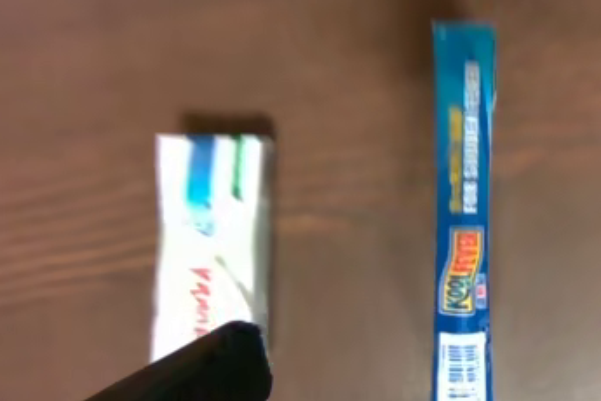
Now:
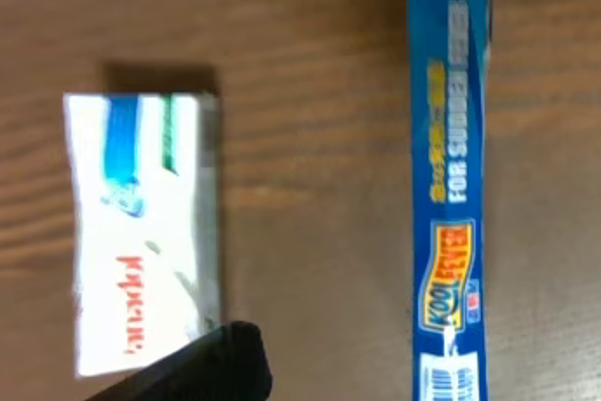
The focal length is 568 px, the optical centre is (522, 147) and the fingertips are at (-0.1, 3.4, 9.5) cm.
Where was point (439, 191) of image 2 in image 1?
[456, 204]
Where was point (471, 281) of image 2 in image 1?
[480, 275]
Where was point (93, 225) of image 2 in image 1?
[173, 242]
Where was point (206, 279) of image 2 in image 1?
[259, 290]
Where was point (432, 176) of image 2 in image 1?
[451, 193]
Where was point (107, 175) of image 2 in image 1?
[187, 201]
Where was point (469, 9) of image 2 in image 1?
[480, 66]
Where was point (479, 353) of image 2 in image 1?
[485, 333]
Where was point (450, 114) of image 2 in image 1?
[465, 145]
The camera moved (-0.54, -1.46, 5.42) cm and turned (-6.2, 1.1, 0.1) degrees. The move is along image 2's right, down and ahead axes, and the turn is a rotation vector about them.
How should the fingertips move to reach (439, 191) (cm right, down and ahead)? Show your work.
Match in image 1: (456, 204)
Lens distortion: small
Corrected for the turn = (456, 204) rotated by (6.2, -1.1, -0.1) degrees = (445, 143)
Parallax in y = 143 − 191 = -48 px
Pixels from centre = 143 − 147 = -4 px
Depth = (focal length × move down − pixels from centre × move ahead) ÷ parallax = (568 × (-1.46) − (-4) × 5.42) ÷ (-48) = (-829.28 − (-21.68)) ÷ (-48) = -807.6 ÷ (-48) = 16.8 cm
Right of the camera = (x − centre x) × depth ÷ focal length = (439 − 522) × 16.8 ÷ 568 = -2.5 cm
Down from the camera = (y − centre y) × depth ÷ focal length = (191 − 147) × 16.8 ÷ 568 = 1.3 cm
From the fingertips = (right, down, depth) − fingertips = (-2.5, 1.3, 16.8) − (-0.1, 3.4, 9.5) = (-2.4, -2.1, 7.3) cm
Between the fingers? no
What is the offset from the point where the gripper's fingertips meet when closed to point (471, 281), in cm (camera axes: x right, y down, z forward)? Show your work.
Match in image 1: (480, 275)
Lens distortion: small
Corrected for the turn = (480, 275) rotated by (6.2, -1.1, -0.1) degrees = (470, 212)
Parallax in y = 212 − 281 = -69 px
Pixels from centre = 212 − 147 = 65 px
Depth = (focal length × move down − pixels from centre × move ahead) ÷ parallax = (568 × (-1.46) − 65 × 5.42) ÷ (-69) = (-829.28 − 352.3) ÷ (-69) = -1181.58 ÷ (-69) = 17.1 cm
Right of the camera = (x − centre x) × depth ÷ focal length = (471 − 522) × 17.1 ÷ 568 = -1.5 cm
Down from the camera = (y − centre y) × depth ÷ focal length = (281 − 147) × 17.1 ÷ 568 = 4.0 cm
From the fingertips = (right, down, depth) − fingertips = (-1.5, 4.0, 17.1) − (-0.1, 3.4, 9.5) = (-1.4, 0.6, 7.6) cm
Between the fingers? no
